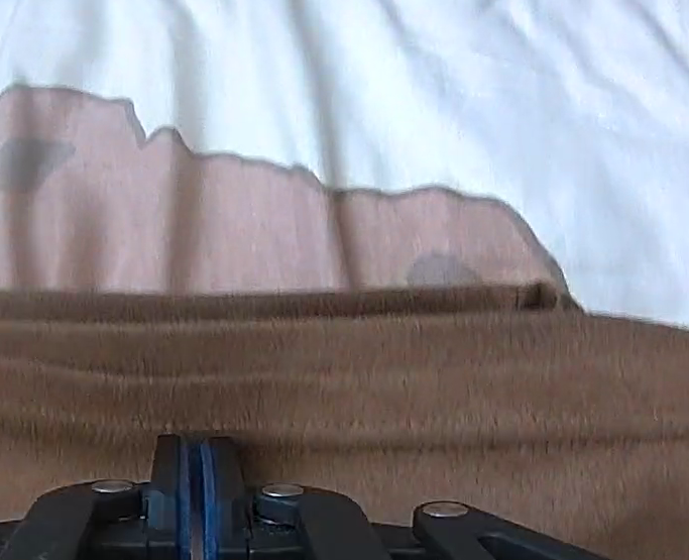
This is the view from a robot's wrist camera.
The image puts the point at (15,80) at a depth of 25.1 centimetres.
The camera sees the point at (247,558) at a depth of 9.5 centimetres.
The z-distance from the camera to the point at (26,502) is 15.7 centimetres.
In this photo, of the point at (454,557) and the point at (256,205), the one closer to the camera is the point at (454,557).
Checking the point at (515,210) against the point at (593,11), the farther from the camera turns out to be the point at (593,11).
